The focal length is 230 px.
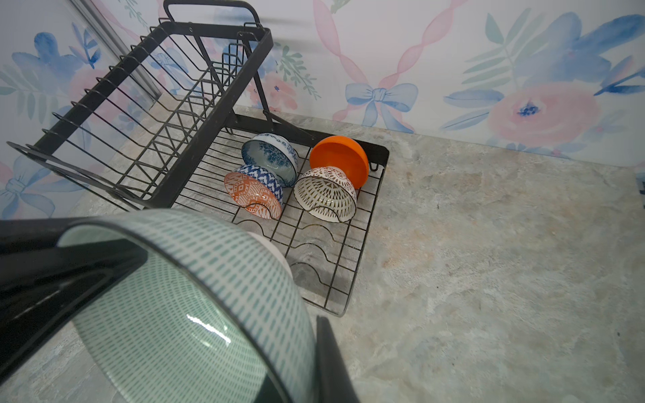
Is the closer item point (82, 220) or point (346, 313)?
point (82, 220)

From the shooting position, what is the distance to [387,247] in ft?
1.326

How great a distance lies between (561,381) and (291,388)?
45.5 centimetres

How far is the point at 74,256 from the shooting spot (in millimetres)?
79

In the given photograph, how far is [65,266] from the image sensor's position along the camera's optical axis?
7.6cm

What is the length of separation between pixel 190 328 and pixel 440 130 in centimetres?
54.0

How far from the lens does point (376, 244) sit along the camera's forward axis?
1.343ft

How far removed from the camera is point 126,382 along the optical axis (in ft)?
0.366

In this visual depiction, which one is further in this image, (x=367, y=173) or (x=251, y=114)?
(x=251, y=114)

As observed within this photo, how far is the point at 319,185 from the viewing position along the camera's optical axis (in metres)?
0.427

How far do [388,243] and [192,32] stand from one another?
46.3 centimetres

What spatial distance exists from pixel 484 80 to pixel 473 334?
1.244ft

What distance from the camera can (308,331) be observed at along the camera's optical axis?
73 millimetres

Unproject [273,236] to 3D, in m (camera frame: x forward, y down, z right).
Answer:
(0.442, 0.064, -0.062)

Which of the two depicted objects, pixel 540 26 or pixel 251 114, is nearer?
pixel 540 26

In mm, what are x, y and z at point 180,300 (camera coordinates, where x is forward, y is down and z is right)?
(125, 51, -69)

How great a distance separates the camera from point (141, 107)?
2.246 feet

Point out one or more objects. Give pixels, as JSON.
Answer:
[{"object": "dish rack", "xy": [195, 87]}]
